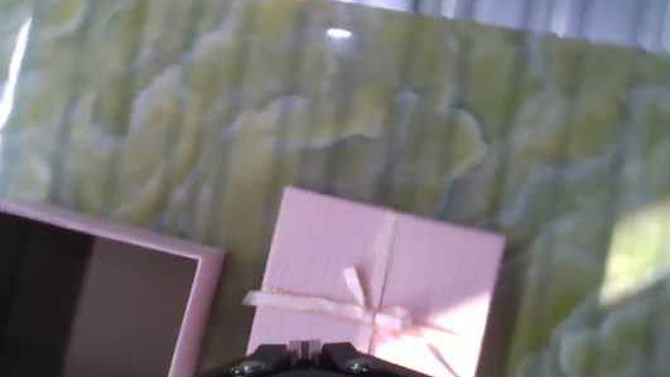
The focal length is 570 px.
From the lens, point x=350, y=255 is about 15 in away.
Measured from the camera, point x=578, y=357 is 16 in away.
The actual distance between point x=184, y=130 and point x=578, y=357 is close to 13 in.
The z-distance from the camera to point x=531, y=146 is 16 in.
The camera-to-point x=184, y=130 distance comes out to 16 in.
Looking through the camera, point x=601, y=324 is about 16 in away.
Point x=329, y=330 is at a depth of 15 in.
